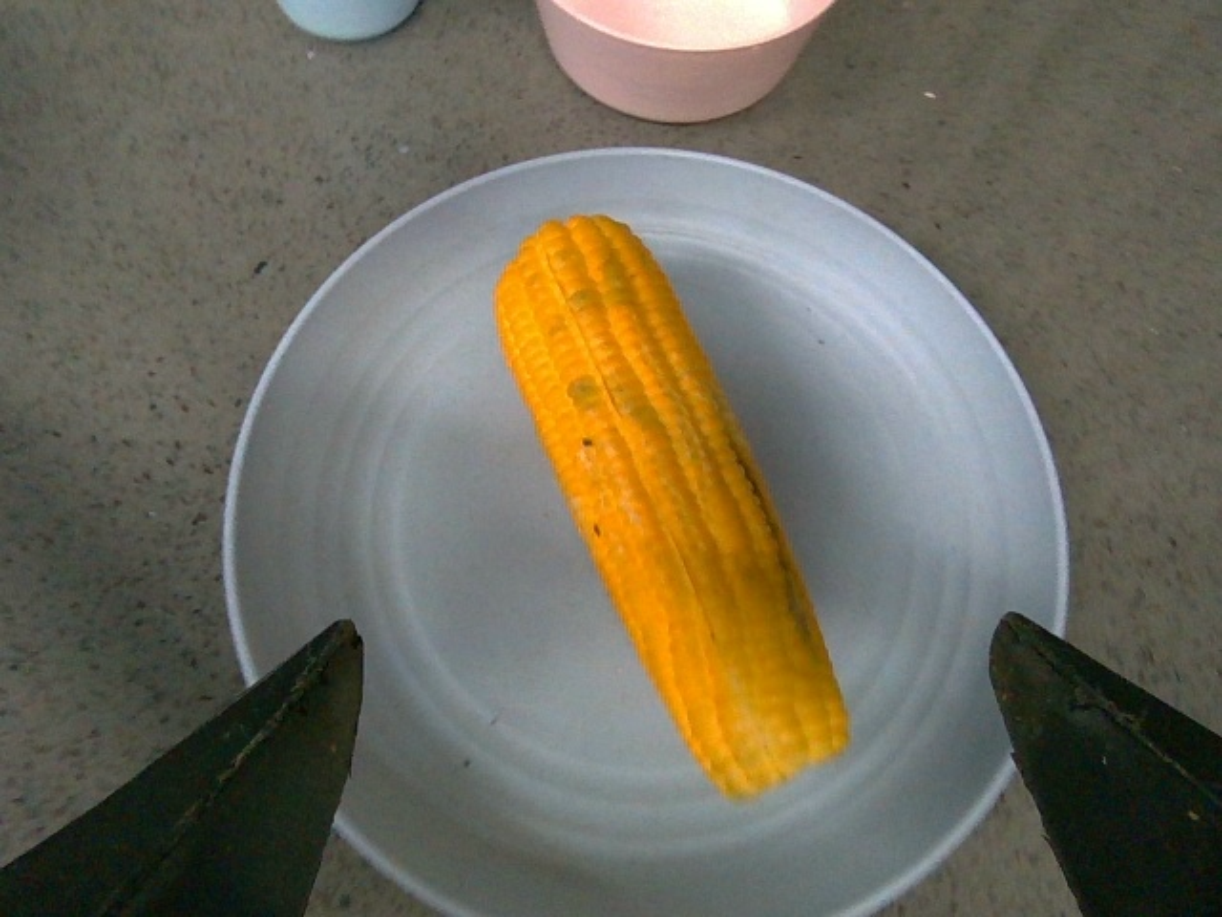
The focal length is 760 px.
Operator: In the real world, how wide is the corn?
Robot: 4.6 cm
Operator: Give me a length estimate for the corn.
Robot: 14.8 cm
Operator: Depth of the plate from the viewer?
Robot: 21.6 cm
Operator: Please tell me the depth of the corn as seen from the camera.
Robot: 17.9 cm
